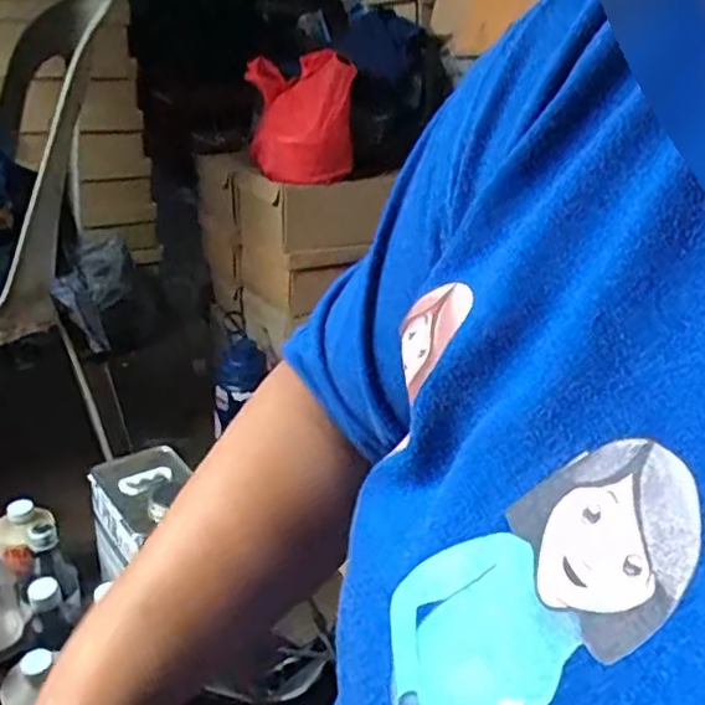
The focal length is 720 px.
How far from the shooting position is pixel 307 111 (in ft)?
3.47

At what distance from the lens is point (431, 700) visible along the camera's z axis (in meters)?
0.17

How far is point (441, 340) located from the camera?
213 millimetres

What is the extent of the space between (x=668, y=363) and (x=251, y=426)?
0.23 meters

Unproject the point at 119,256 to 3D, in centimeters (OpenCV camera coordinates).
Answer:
(-55.0, -22.7, 169.8)

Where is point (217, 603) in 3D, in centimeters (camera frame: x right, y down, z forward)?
(-5.9, 11.1, 31.6)

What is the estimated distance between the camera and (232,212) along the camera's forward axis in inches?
47.45

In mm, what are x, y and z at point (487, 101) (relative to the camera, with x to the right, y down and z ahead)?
(43, -80, 230)

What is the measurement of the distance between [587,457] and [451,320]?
0.202 feet

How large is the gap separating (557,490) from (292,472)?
18.9cm

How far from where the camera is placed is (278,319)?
1.16 meters

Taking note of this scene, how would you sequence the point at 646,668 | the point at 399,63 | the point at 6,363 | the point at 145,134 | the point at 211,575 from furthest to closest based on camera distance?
the point at 145,134
the point at 6,363
the point at 399,63
the point at 211,575
the point at 646,668

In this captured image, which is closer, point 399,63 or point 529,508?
point 529,508

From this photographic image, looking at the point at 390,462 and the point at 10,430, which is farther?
the point at 10,430

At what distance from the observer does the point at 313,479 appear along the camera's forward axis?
34.6 centimetres

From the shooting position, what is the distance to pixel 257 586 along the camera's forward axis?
325 millimetres

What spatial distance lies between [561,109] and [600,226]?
0.126 feet

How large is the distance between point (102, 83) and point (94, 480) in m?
1.04

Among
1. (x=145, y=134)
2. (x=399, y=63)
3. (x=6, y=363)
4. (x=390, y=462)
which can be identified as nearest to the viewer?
(x=390, y=462)

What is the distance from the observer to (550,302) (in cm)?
19.3

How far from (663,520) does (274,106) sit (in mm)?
1045

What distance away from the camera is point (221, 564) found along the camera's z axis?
1.057 feet

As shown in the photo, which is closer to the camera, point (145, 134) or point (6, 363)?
point (6, 363)
